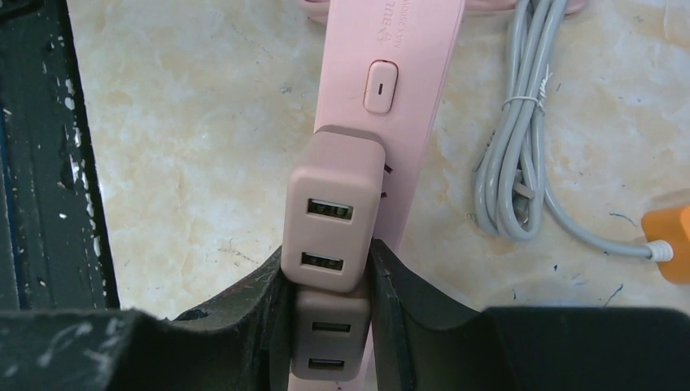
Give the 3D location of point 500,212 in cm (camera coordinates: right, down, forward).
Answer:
(9.0, 0.8, 20.4)

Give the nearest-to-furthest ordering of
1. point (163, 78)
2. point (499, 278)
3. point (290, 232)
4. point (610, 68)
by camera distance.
1. point (290, 232)
2. point (499, 278)
3. point (610, 68)
4. point (163, 78)

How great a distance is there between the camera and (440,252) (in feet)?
0.804

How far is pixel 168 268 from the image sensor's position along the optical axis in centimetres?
25.9

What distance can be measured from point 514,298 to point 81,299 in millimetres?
311

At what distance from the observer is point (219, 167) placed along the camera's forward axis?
10.65 inches

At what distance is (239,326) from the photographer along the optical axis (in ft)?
0.204

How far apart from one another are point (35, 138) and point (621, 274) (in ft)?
1.487

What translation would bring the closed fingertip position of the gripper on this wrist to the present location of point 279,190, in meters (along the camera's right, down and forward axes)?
(-0.045, -0.026, 0.114)

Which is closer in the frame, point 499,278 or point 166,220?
point 499,278

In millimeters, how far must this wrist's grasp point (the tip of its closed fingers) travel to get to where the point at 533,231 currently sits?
124

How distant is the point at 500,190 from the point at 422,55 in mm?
117

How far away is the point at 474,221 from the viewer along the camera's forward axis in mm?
247

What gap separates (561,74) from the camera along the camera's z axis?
26.1cm

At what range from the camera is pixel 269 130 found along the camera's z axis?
0.273m

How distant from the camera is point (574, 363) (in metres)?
0.031

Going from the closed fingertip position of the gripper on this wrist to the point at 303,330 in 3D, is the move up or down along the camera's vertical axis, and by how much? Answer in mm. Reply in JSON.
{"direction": "down", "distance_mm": 23}

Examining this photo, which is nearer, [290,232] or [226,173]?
[290,232]

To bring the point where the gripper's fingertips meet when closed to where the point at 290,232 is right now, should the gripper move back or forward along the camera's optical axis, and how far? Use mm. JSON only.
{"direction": "back", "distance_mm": 47}

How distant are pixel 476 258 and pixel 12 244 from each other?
1.139 feet

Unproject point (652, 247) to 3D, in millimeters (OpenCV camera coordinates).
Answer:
(196, 31, 221)

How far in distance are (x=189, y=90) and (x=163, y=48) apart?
0.047 meters

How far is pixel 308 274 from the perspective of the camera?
0.108 meters

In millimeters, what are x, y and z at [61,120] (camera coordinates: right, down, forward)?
(-235, -64, 288)

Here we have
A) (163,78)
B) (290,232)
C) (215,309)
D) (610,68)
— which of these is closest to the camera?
(215,309)

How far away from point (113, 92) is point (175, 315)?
191 millimetres

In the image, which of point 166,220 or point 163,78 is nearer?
point 166,220
